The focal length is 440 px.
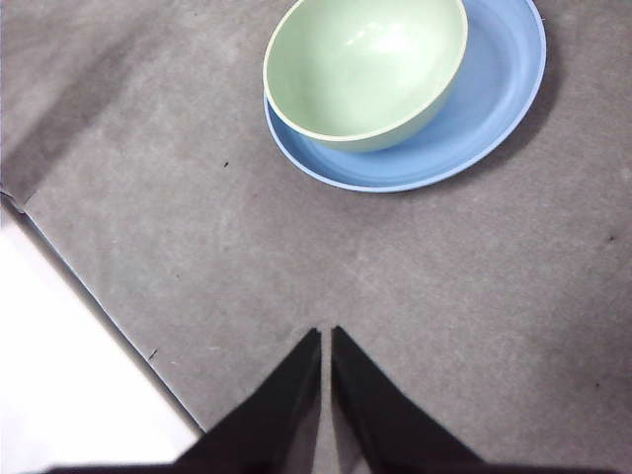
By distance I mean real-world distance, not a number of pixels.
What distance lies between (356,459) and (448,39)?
0.288 m

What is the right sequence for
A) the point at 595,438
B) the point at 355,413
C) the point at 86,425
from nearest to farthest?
the point at 355,413 → the point at 595,438 → the point at 86,425

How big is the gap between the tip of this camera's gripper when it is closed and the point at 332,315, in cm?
17.7

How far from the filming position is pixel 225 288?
330 mm

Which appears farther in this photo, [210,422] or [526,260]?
[210,422]

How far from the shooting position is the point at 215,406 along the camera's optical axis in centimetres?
30.3

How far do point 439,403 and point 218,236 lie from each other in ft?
0.652

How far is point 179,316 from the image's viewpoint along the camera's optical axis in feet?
1.097

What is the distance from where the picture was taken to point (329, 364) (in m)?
0.287

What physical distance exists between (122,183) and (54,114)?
13.9cm

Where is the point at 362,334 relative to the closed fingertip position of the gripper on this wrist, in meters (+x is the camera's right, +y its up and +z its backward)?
(0.024, -0.034, -0.164)

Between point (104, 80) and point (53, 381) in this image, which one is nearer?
point (53, 381)

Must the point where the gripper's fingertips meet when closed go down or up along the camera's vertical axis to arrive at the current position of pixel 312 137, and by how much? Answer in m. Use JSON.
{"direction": "up", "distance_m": 0.095}

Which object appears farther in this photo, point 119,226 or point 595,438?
point 119,226

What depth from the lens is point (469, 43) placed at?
332 millimetres

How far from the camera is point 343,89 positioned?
35.0 centimetres

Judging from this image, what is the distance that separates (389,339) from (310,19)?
23.9 centimetres

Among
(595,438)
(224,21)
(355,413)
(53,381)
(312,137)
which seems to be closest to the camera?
(355,413)

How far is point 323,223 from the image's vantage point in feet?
1.062

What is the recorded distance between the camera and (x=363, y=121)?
337 mm

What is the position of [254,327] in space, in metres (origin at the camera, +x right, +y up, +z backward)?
(-0.049, -0.065, -0.313)

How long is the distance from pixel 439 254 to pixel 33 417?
330mm

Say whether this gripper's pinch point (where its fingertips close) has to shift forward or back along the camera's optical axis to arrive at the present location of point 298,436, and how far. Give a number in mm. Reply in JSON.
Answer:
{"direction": "back", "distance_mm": 39}

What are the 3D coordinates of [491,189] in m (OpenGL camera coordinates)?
(0.110, 0.031, -0.293)

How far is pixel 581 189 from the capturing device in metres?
0.276

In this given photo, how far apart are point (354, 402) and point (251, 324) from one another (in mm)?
240

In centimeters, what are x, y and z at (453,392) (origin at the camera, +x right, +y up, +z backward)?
(7.6, -9.1, -26.0)
